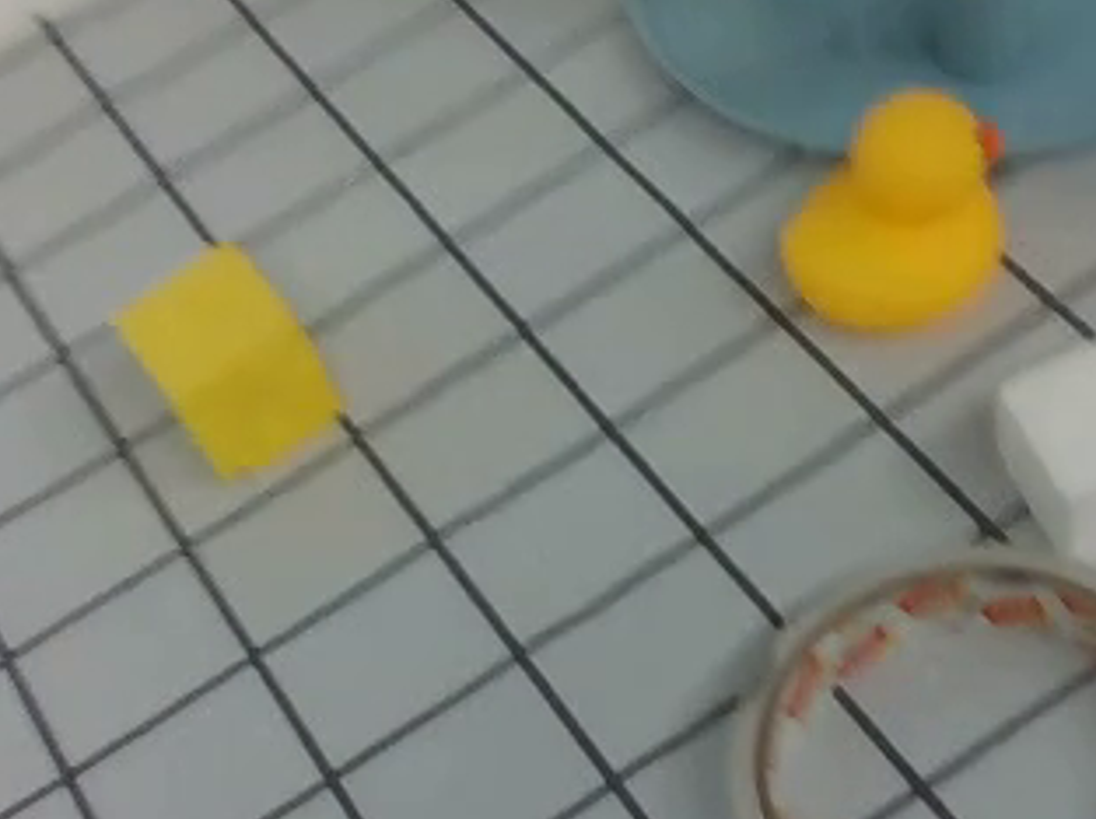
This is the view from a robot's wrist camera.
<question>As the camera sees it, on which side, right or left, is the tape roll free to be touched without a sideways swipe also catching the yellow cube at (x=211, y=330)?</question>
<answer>right</answer>
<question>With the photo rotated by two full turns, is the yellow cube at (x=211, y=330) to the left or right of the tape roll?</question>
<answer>left</answer>
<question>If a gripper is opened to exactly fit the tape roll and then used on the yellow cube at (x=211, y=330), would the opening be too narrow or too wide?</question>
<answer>too wide</answer>
